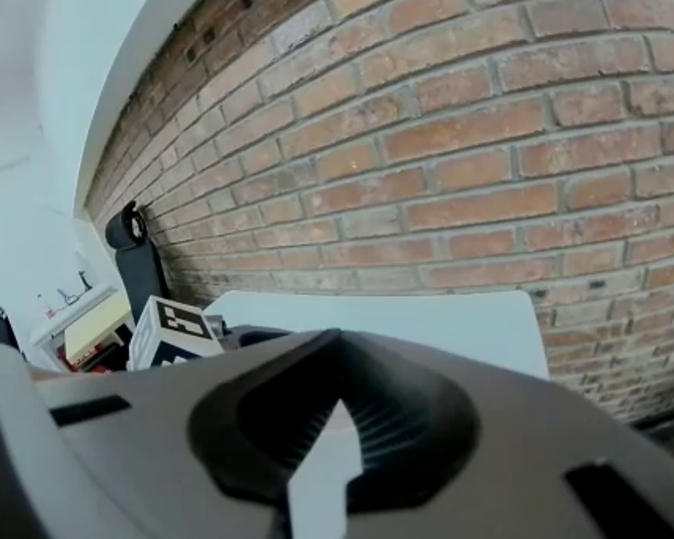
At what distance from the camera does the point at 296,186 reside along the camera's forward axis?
42.2 centimetres

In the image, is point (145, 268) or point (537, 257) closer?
point (537, 257)

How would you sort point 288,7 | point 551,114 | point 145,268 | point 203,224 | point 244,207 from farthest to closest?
point 145,268, point 203,224, point 244,207, point 288,7, point 551,114

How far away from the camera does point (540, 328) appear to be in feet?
1.20

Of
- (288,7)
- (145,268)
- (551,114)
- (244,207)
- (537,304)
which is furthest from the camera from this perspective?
(145,268)

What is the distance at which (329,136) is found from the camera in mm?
338

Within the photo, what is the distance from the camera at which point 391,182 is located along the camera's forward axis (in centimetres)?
34.0

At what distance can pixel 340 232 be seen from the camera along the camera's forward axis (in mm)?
437

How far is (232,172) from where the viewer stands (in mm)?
476

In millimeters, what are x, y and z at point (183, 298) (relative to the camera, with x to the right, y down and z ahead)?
(-729, 162, 1060)

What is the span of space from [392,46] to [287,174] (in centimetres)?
28.0

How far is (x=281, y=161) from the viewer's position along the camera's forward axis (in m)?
0.41

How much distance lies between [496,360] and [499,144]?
0.29 m

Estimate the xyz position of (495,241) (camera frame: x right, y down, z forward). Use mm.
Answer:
(242, -34, 321)

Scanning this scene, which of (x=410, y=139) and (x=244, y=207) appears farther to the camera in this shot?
(x=244, y=207)

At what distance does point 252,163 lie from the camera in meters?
0.44

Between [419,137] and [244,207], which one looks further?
[244,207]

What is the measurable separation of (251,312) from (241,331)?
321 millimetres

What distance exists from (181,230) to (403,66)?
2.614 ft

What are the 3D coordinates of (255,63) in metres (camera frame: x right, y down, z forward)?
(-0.151, -0.350, 0.309)

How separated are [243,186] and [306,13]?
360 millimetres

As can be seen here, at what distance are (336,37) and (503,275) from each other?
455mm

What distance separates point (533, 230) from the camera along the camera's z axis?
0.28m
